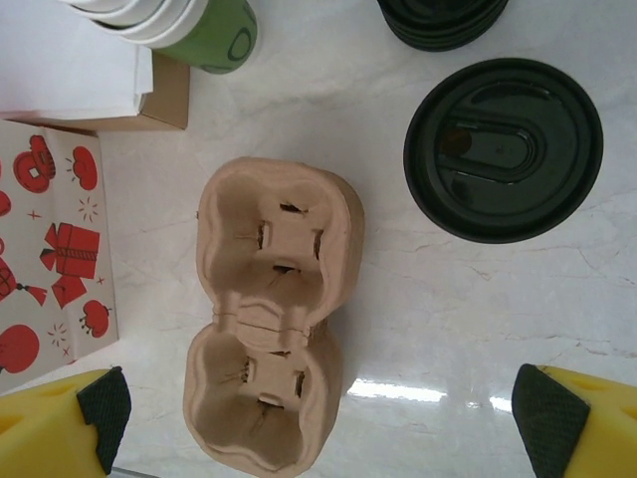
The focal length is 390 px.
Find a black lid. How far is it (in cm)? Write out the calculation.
Position in the image: (505, 139)
Endpoints: (503, 59), (503, 242)
Span in pixels = 242 - 59 = 183 px
Real span: about 8.5 cm
Depth = focal length * real span / span in pixels = 390 * 8.5 / 183 = 18.1 cm
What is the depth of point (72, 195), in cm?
36.2
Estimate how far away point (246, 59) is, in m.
0.325
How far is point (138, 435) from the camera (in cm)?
40.4
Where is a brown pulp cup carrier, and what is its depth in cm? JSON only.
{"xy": [282, 223], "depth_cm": 29.0}
